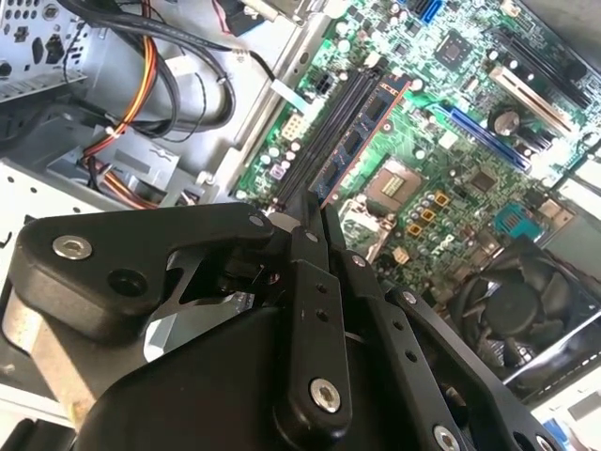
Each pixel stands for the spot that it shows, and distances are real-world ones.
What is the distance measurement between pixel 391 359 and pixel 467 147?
288 mm

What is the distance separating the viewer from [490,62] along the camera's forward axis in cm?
28.5

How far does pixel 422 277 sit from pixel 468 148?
14.0 cm

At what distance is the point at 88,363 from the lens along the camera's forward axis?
61 mm

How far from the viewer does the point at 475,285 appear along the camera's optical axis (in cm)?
32.4

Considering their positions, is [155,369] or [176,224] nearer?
[155,369]

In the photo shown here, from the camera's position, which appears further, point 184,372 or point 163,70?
point 163,70

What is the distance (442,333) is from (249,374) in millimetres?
61

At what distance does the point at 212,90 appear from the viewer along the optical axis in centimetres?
30.6

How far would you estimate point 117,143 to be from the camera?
0.27 m

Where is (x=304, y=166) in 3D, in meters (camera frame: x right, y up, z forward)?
(0.004, 0.049, 0.317)

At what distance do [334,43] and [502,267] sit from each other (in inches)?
8.86

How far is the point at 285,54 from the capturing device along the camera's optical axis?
29.3 cm

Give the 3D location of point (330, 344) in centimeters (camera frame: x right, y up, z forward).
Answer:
(0.6, -2.4, 7.4)

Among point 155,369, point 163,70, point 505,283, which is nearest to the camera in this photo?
point 155,369

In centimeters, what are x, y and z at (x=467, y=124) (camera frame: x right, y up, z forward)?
(13.7, 8.2, 30.2)

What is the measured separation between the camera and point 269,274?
0.11m

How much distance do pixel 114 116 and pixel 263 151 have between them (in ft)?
0.38

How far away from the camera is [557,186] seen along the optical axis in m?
0.34

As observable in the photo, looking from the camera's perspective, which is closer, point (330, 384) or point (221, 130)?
point (330, 384)

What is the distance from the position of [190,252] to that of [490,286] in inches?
11.52

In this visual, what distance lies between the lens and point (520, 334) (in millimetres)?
264

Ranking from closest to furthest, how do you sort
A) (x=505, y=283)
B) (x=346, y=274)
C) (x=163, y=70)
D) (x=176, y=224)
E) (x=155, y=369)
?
(x=155, y=369) → (x=176, y=224) → (x=346, y=274) → (x=163, y=70) → (x=505, y=283)
